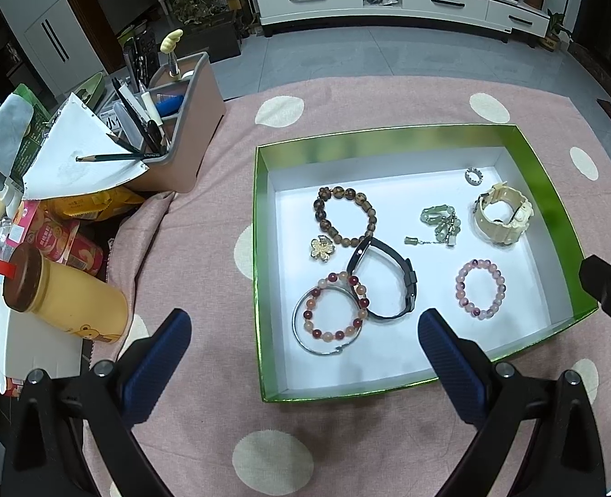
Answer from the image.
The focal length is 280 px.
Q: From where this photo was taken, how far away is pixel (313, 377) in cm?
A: 21.7
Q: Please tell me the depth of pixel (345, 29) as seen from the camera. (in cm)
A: 126.2
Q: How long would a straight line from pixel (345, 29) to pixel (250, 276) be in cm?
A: 167.4
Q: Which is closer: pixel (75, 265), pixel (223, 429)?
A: pixel (223, 429)
